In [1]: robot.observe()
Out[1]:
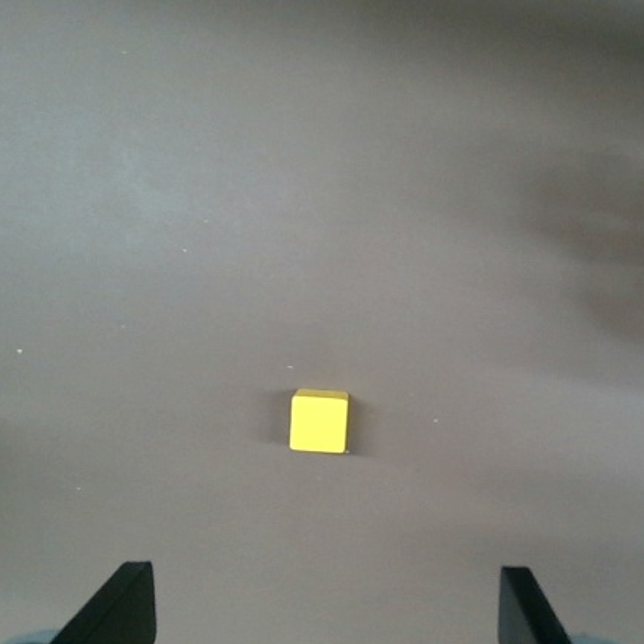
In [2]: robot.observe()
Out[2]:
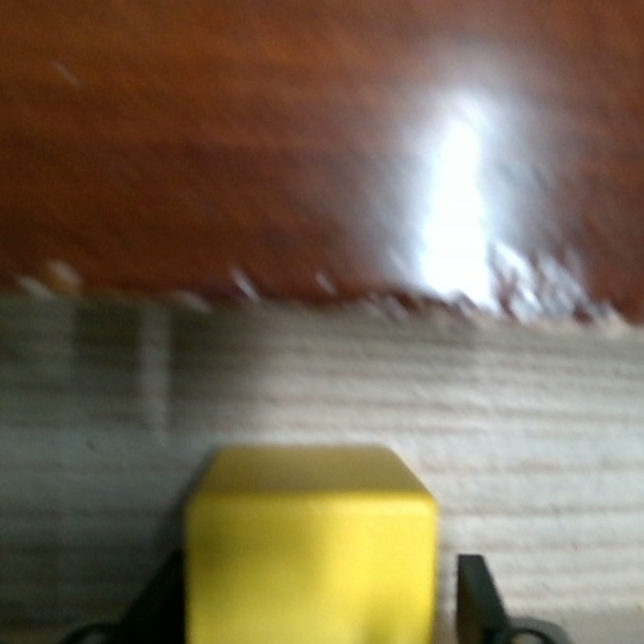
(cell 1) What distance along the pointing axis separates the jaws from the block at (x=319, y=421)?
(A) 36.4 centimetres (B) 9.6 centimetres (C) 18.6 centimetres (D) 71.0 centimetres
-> (A) 36.4 centimetres
